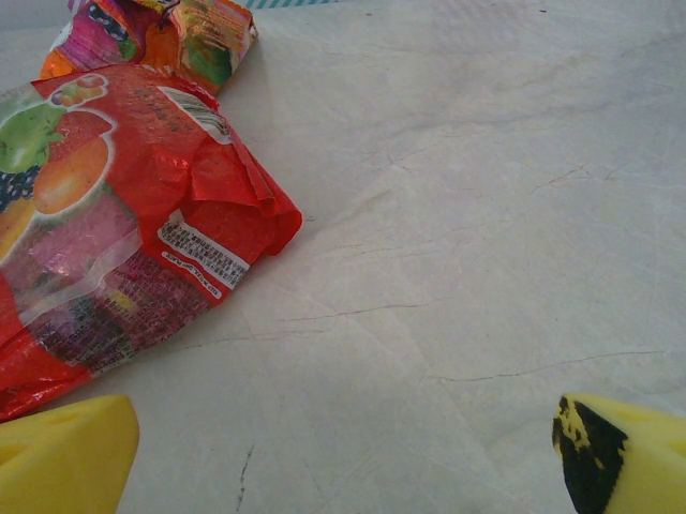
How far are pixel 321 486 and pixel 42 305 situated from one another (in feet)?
0.362

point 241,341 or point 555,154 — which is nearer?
point 241,341

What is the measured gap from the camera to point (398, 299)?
18.0 centimetres

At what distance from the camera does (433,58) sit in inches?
11.75

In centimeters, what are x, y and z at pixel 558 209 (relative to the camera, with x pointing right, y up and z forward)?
(10.7, 2.4, 20.3)

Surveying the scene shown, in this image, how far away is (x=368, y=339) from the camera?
6.69 inches

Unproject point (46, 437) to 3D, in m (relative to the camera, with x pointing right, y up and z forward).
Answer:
(-0.050, -0.031, 0.071)

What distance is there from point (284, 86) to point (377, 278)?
6.91 inches

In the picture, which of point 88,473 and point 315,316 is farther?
point 315,316

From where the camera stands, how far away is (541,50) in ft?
0.960

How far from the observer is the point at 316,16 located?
358 millimetres

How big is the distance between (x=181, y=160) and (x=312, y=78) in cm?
16.6

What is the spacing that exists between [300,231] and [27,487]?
156 mm

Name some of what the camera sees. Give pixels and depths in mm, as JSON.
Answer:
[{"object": "red packet", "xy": [108, 225], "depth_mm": 148}]

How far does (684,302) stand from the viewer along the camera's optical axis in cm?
16.8

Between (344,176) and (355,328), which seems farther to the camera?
(344,176)

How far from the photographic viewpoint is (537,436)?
14.3 centimetres

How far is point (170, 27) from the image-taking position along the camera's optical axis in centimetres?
26.6
